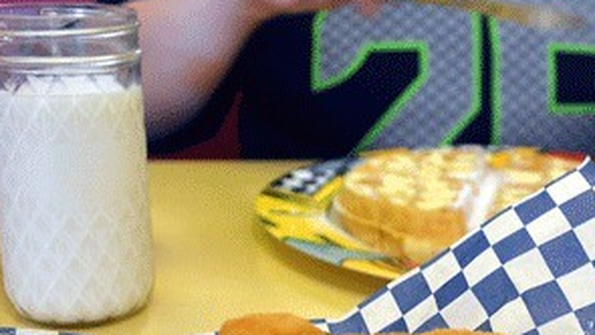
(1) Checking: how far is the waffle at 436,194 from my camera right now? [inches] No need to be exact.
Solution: about 29in
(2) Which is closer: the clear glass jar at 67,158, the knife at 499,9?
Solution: the clear glass jar
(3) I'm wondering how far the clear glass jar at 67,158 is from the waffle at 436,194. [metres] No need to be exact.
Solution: about 0.20m
